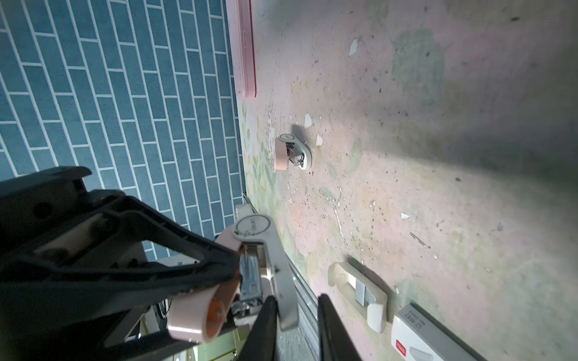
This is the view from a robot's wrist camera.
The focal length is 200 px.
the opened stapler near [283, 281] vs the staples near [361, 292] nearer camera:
opened stapler
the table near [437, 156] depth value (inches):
4.9
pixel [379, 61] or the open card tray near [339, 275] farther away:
open card tray near [339, 275]
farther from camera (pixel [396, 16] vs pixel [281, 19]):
pixel [281, 19]
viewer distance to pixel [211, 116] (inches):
27.3
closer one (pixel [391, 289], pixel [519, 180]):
pixel [519, 180]
